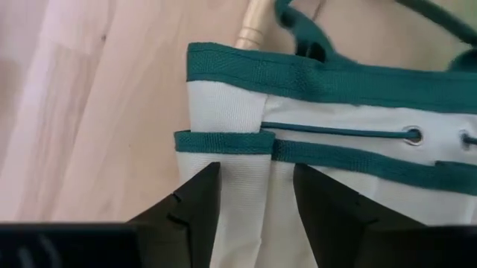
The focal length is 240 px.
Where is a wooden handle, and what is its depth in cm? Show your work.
Pixel: (258, 13)
Opposite edges: (243, 20), (267, 28)
Span in pixels = sqrt((267 - 243)^2 + (28 - 20)^2) = 25 px
True span ≈ 1.5 cm
Distance = focal length * true span / span in pixels = 240 * 1.5 / 25 = 14.4 cm
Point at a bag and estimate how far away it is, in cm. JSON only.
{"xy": [375, 123], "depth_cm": 12.2}
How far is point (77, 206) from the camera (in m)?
0.17
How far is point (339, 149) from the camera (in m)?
0.12
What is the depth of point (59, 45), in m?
0.17
